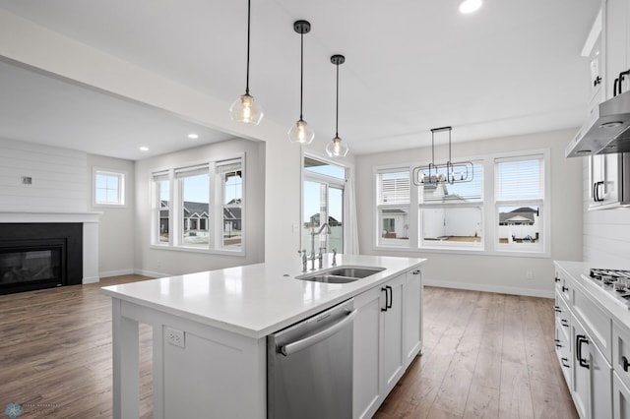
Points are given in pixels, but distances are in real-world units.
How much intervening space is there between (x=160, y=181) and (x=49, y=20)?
190 inches

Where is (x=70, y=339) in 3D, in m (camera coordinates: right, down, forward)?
(-2.53, 1.35, 3.32)

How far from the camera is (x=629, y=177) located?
1.74 metres

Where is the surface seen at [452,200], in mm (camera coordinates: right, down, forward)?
(2548, -174, 5953)

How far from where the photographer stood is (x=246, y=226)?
16.1 feet

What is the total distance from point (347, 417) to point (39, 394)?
7.29 feet

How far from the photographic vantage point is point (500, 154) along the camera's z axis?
5.46 metres

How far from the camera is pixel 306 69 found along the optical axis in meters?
3.10

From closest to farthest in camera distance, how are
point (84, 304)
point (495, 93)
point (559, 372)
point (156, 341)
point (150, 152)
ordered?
point (156, 341) → point (559, 372) → point (495, 93) → point (84, 304) → point (150, 152)

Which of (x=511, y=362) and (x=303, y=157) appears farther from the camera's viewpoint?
(x=303, y=157)

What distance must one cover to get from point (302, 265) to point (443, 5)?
83.3 inches

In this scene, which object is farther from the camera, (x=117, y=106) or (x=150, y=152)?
(x=150, y=152)

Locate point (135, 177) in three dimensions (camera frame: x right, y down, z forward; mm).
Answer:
(-4123, -734, 7363)

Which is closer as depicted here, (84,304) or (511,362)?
(511,362)

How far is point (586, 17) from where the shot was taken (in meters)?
2.28

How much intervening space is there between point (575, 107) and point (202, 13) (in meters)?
4.45

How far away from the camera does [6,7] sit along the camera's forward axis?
221cm

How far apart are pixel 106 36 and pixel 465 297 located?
217 inches

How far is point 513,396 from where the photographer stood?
2273mm

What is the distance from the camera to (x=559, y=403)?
86.0 inches

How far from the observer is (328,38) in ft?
8.49

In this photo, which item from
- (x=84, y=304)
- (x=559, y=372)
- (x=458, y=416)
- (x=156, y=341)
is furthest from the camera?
(x=84, y=304)

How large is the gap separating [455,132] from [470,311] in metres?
2.78
